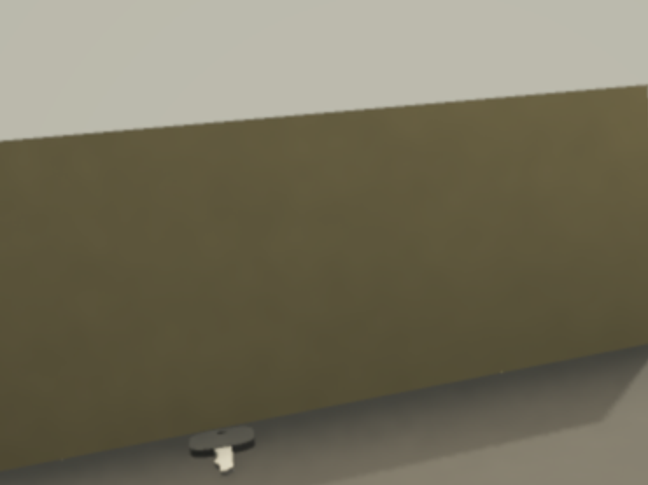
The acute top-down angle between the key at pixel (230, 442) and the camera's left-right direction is 83 deg.
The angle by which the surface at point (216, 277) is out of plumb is 0 deg.
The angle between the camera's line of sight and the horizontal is 5 deg.
